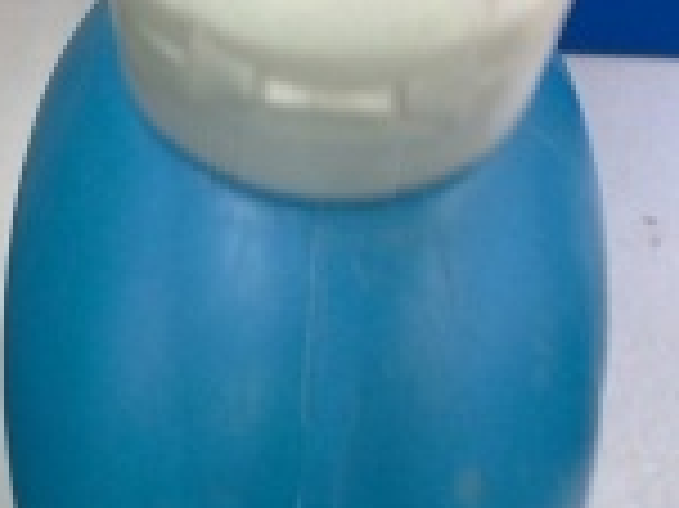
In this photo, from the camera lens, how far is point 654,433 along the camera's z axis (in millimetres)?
255

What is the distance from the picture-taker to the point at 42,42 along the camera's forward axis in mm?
308

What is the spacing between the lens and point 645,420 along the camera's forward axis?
25.7 cm

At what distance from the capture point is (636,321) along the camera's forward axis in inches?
10.75

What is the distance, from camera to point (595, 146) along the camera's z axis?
1.004ft

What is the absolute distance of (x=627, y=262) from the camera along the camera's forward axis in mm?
283

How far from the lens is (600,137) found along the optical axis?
30.7cm

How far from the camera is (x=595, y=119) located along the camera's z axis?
0.312m

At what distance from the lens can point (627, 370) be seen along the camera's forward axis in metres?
0.264
